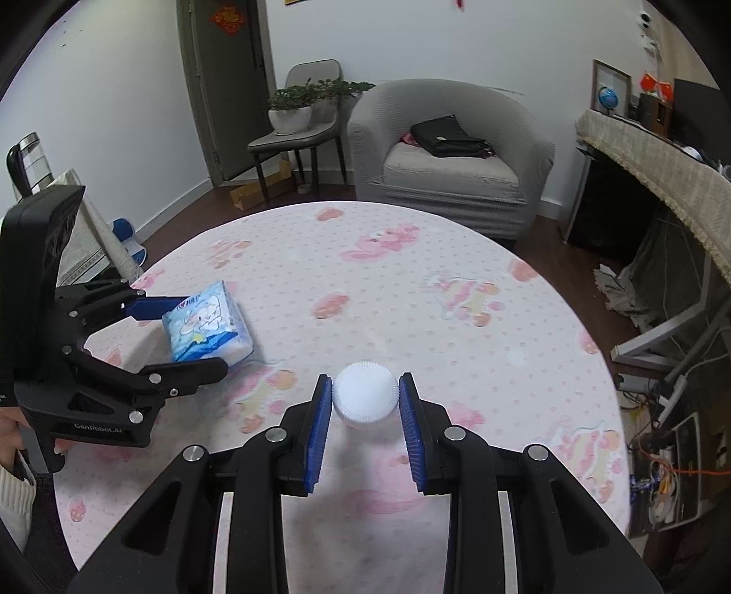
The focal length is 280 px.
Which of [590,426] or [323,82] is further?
[323,82]

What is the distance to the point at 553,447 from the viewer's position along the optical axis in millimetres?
117

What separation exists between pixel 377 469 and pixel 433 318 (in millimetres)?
107

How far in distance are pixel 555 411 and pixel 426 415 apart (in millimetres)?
104

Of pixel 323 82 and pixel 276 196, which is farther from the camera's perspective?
pixel 276 196

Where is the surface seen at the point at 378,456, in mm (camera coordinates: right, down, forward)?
(7, 76, 130)

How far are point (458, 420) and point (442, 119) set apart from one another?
1324 millimetres

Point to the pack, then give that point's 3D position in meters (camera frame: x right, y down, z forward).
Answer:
(208, 326), at (-0.100, 0.012, 0.159)

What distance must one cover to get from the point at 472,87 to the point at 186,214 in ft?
6.572

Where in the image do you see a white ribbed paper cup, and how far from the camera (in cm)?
(363,397), 11.5 cm

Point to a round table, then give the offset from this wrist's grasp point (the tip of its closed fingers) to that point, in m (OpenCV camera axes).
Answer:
(412,283), offset (0.036, -0.056, 0.088)

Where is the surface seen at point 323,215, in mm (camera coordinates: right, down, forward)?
(-47, -105, 304)

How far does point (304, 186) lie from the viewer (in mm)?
1626

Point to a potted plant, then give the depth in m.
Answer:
(292, 109), 1.044 m

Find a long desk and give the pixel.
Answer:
(662,169)

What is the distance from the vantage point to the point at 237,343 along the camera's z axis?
6.07 inches

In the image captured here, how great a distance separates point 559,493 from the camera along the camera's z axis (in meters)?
0.047

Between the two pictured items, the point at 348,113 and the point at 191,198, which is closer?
the point at 348,113

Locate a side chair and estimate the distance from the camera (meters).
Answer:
(296, 132), 1.164 meters

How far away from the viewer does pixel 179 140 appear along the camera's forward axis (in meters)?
1.520

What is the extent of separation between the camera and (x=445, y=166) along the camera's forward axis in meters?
0.838

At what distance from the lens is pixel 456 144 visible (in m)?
0.905

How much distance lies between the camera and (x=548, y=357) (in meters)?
0.158
